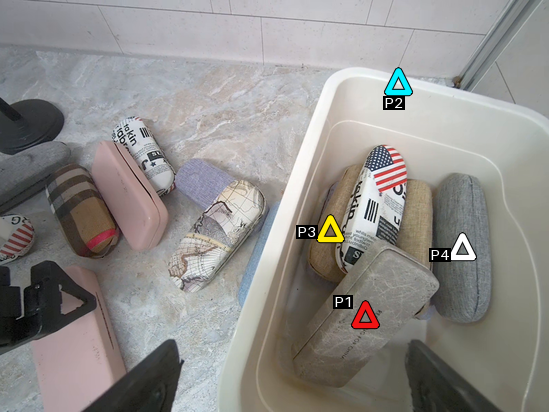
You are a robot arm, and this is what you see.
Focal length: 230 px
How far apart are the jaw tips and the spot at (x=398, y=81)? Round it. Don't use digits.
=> twenty-six centimetres
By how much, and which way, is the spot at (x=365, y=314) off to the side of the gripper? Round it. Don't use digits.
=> right seven centimetres
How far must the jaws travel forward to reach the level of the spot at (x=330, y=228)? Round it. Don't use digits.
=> eighteen centimetres
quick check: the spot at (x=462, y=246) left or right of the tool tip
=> right
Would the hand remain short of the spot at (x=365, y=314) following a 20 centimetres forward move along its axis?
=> nope
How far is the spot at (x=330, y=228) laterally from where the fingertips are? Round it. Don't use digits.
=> right five centimetres
